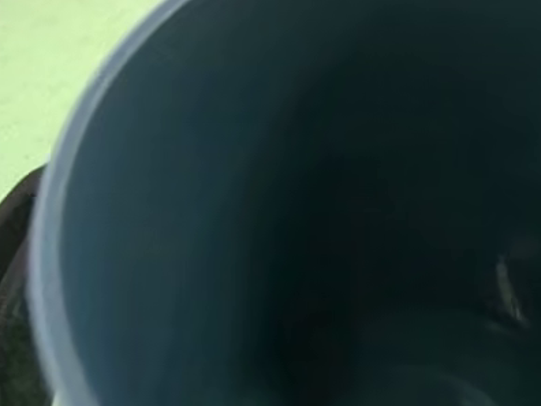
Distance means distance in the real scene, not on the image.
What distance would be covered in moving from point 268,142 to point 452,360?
0.06 meters

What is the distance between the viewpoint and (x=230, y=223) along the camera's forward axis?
11.1cm

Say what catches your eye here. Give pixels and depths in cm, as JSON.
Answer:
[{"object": "cup", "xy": [472, 291], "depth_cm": 14.0}]

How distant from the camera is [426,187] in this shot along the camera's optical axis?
0.12m

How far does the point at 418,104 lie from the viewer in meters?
0.11

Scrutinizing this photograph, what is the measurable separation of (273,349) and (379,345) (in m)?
0.02

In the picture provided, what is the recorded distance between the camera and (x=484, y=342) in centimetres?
14.6

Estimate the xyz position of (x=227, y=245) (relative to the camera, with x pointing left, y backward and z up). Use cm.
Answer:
(0.5, -11.3, -0.5)

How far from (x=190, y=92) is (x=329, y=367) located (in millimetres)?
78

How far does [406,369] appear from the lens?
0.504ft

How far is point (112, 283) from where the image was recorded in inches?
3.22

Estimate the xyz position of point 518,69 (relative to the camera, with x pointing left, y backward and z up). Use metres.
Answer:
(-0.029, -0.100, 0.015)

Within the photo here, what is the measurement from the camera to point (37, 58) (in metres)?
0.22

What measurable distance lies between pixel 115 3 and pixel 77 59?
2.0 centimetres

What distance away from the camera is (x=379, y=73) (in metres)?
0.10
